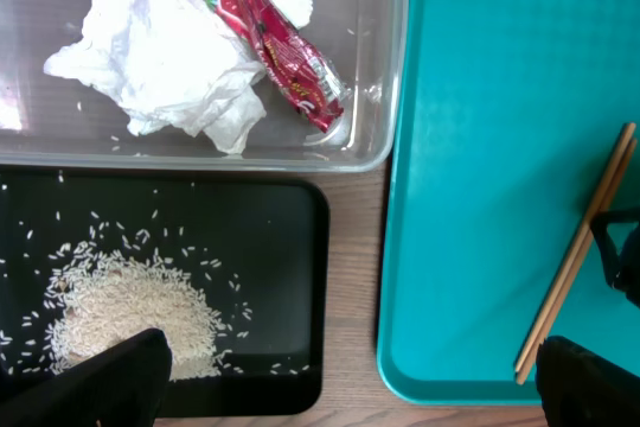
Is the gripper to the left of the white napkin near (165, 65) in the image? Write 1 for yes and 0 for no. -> 0
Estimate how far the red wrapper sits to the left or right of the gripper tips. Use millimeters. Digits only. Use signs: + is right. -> -47
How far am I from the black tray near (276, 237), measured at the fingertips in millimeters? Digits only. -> 230
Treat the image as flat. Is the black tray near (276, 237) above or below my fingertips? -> above
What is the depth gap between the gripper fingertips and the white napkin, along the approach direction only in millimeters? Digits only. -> 186
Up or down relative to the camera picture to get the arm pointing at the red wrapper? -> up
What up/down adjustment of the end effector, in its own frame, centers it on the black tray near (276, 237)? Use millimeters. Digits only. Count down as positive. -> 84
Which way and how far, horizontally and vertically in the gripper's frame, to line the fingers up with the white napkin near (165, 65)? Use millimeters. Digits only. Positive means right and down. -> [-119, -51]
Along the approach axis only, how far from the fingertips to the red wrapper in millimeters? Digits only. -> 209
